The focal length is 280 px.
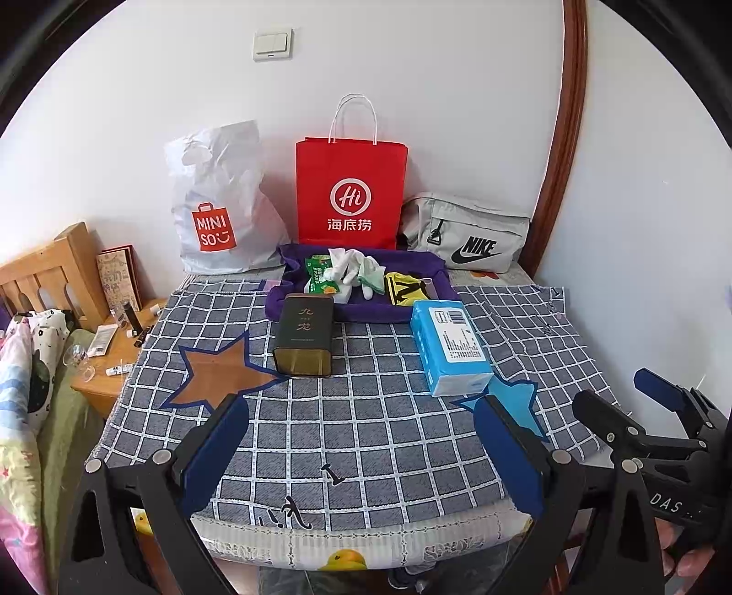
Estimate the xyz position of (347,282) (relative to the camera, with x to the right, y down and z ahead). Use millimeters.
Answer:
(-26, -65, 512)

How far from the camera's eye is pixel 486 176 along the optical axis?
0.656 m

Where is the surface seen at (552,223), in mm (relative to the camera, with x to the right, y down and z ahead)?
(599, -297, 698)

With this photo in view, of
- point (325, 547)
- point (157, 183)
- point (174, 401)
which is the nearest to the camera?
point (325, 547)

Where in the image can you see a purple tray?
[276,306]

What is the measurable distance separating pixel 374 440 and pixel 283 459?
11.7 centimetres

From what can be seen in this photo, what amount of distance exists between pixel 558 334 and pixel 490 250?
266 millimetres

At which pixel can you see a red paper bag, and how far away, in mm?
(350, 192), 545 mm

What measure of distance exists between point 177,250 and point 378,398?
0.705 meters

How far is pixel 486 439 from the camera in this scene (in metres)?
0.098

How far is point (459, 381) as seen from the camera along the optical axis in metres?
0.366

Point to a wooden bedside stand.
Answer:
[110, 353]

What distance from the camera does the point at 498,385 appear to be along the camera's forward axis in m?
0.409

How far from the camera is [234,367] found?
0.392 m

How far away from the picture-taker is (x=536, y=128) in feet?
1.811

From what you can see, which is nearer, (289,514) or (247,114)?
(289,514)

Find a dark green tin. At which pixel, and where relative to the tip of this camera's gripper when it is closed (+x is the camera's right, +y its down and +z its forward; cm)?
(303, 334), offset (-7.8, -1.2, 24.6)

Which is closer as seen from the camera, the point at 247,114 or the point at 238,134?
the point at 238,134

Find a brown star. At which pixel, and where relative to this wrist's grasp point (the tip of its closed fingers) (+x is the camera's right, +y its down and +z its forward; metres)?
[220,373], offset (-0.212, 0.049, 0.250)

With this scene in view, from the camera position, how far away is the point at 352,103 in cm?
50.6

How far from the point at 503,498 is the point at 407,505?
0.130 meters

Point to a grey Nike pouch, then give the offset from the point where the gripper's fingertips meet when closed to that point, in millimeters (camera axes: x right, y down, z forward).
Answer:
(467, 234), offset (251, -233, 482)

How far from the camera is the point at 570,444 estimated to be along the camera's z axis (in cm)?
31.9
